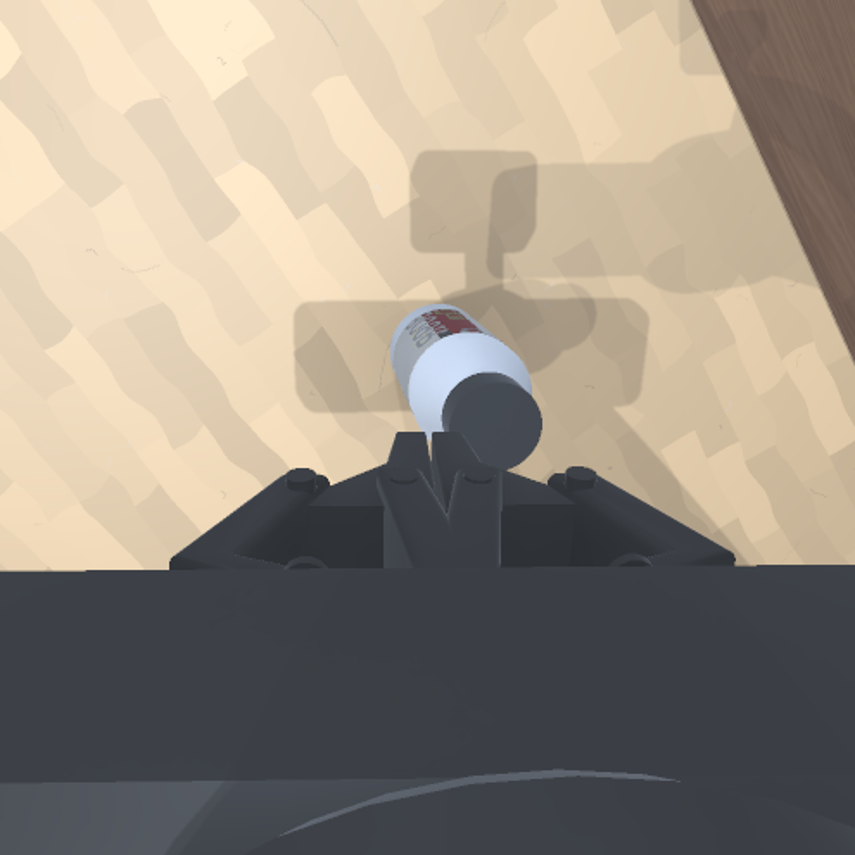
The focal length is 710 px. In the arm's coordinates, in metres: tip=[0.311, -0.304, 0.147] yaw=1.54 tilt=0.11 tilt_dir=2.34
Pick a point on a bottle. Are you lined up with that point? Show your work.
Bottle: at (467, 384)
Going straight down, the gripper lands at: (358, 303)
Offset right in the image ≈ 0.028 m
Offset up in the image ≈ -0.010 m
Image right, in the arm's axes = (cos(yaw), sin(yaw)) = (cos(1.54), sin(1.54)) = (0.031, 1.000)
Image up, in the arm's axes = (-sin(yaw), cos(yaw)) = (-1.000, 0.031)
Move = offset right * image right + offset up * image up = 0.028 * (0.031, 1.000) + (-0.010) * (-1.000, 0.031) = (0.011, 0.028) m
New position = tip + move = (0.311, -0.304) + (0.011, 0.028) = (0.322, -0.276) m
Length of the move = sqrt(0.011^2 + 0.028^2) = 0.030 m
Lined up (within 0.02 m)? 0.030 >= 0.02, so no
